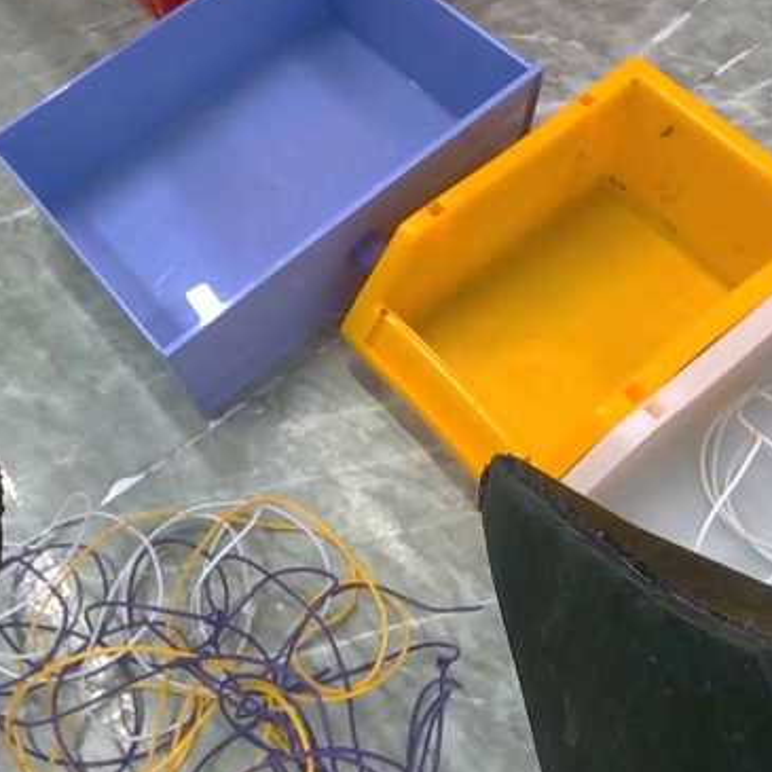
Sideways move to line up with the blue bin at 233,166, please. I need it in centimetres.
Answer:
1.8 centimetres left
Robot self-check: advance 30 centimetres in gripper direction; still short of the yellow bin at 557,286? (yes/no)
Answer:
no
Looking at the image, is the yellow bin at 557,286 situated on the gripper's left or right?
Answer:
right
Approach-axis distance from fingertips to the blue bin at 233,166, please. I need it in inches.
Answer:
approximately 12.5 inches
